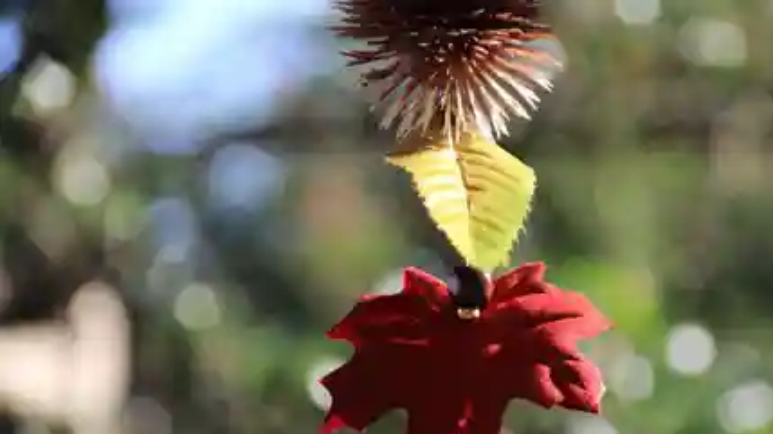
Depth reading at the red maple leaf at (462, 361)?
45.6 centimetres.
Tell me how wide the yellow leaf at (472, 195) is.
3.0 centimetres.
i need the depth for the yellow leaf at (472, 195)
43.4 centimetres.
